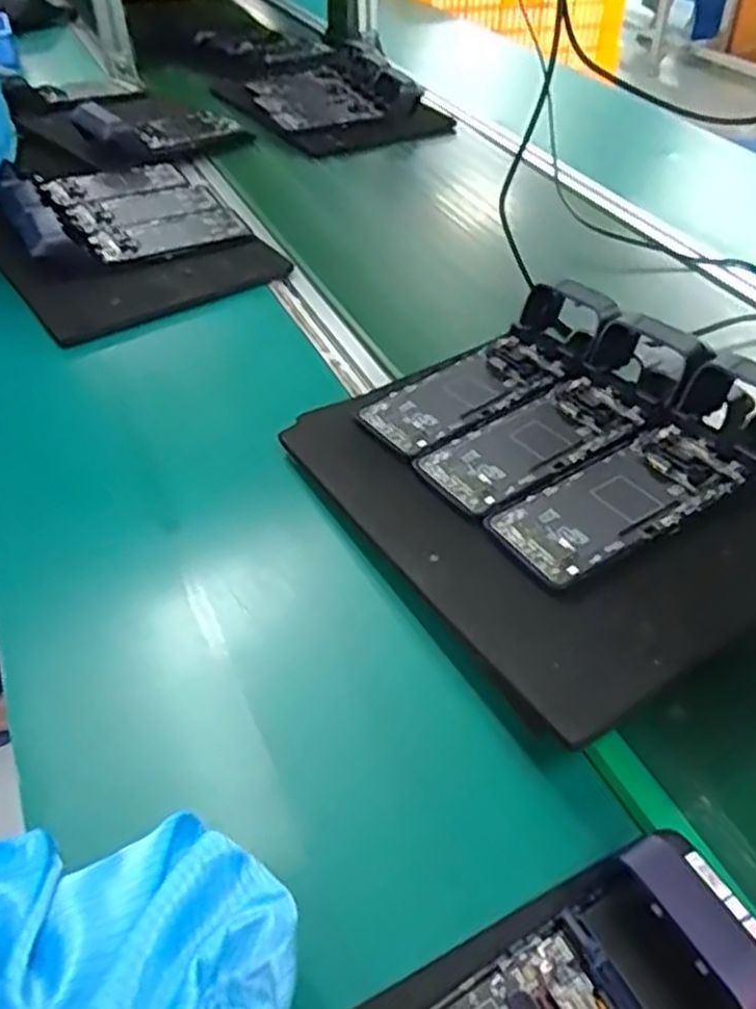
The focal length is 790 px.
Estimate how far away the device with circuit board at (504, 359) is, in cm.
61.1
